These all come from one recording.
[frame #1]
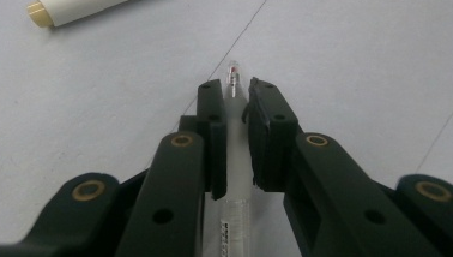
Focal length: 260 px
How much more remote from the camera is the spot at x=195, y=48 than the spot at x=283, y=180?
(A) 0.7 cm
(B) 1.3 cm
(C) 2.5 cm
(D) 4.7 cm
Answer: (C) 2.5 cm
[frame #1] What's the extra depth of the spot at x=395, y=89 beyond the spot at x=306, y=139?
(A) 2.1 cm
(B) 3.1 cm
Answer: (B) 3.1 cm
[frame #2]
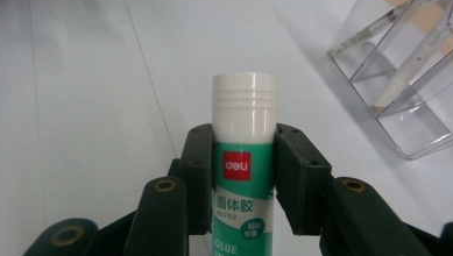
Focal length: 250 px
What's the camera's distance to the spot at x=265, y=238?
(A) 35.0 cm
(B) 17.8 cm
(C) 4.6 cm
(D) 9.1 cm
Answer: (D) 9.1 cm
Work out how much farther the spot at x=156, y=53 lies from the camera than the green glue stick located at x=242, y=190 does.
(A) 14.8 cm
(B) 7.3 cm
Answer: (A) 14.8 cm
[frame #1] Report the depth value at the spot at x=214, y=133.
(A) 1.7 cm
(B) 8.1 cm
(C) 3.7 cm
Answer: (B) 8.1 cm
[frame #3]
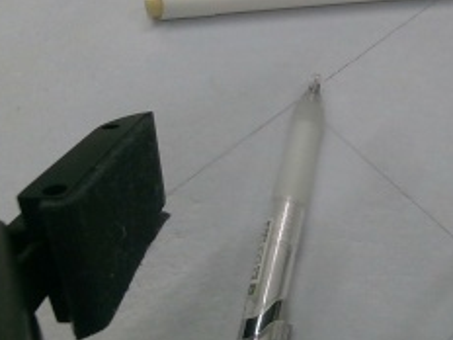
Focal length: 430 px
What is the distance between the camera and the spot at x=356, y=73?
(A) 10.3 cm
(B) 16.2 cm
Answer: (B) 16.2 cm
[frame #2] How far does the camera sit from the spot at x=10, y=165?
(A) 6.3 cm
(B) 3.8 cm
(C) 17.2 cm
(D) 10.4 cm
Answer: (C) 17.2 cm
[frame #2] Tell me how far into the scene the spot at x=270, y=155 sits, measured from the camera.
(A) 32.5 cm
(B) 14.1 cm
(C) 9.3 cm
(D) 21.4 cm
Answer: (C) 9.3 cm
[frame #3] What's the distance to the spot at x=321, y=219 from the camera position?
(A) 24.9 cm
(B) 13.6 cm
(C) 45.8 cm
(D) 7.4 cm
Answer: (B) 13.6 cm
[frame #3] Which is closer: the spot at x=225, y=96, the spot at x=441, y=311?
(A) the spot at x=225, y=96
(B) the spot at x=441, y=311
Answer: (B) the spot at x=441, y=311
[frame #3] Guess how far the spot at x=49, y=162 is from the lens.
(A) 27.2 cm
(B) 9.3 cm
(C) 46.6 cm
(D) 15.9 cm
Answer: (D) 15.9 cm
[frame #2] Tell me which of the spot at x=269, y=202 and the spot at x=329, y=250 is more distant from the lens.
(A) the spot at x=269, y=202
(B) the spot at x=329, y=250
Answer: (A) the spot at x=269, y=202
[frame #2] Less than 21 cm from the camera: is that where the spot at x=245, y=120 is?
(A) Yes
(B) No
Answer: (A) Yes
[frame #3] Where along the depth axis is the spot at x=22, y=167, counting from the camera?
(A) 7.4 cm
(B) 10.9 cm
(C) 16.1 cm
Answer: (C) 16.1 cm
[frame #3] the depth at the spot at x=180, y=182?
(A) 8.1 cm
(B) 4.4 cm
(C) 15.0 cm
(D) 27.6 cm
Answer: (C) 15.0 cm
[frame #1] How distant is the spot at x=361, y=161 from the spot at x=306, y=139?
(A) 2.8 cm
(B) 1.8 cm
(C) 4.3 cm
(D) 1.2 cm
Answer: (C) 4.3 cm
